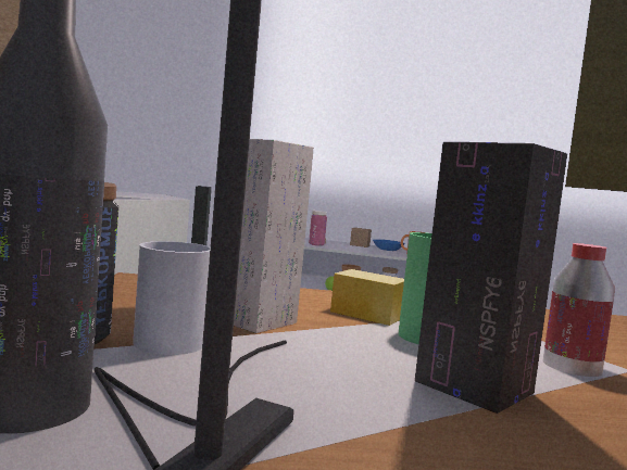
| the box near 489,270 camera depth (cm) | 41.2 |
| range to the point at 153,376 (cm) | 41.3 |
| the mug near 171,297 depth value (cm) | 45.7 |
| direct distance the point at 576,264–the box near 489,270 (cm) | 17.1 |
| farther one between the block near 367,296 and the point at 53,47 | block near 367,296 |
| estimated 3D distance, the mug near 171,297 to the point at 153,376 (cm) | 7.1 |
| the point at 576,264 vs the point at 210,346 nearer | point at 210,346 |
